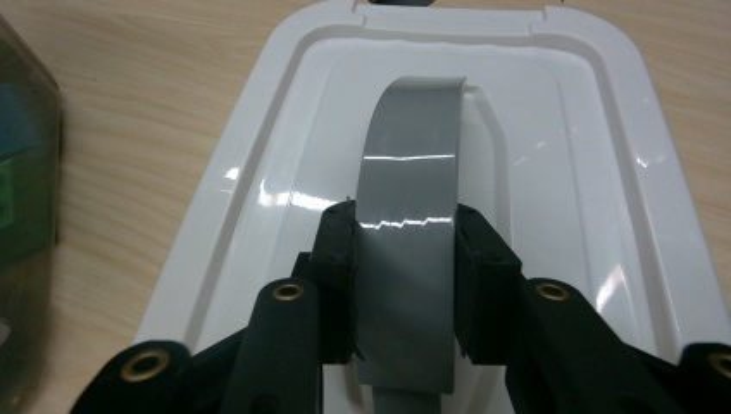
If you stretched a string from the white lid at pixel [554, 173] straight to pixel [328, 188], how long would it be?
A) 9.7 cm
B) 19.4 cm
A
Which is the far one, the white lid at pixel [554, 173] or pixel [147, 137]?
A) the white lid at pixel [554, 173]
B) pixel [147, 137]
B
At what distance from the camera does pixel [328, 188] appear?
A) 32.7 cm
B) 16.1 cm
B
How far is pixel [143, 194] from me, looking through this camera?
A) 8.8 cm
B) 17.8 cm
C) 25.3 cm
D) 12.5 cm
B
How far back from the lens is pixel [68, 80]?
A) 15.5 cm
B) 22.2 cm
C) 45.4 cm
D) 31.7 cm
B
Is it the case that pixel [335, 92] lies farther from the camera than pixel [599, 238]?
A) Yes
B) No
A
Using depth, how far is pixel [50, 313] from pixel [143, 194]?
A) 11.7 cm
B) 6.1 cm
B
